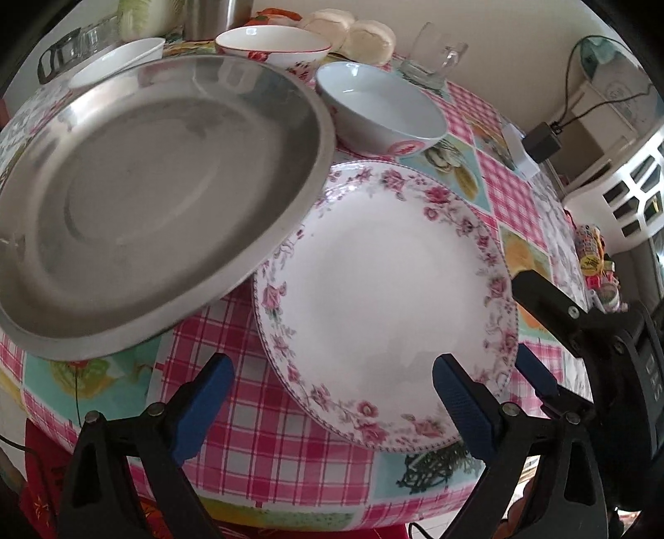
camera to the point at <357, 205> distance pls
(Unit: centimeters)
16.2 cm
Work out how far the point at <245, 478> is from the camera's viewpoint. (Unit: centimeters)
9.8 cm
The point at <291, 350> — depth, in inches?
4.6 in
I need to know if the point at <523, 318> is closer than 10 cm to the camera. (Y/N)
N
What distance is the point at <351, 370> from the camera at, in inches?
5.1 in
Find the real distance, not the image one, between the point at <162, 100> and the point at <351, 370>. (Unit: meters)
0.239 m
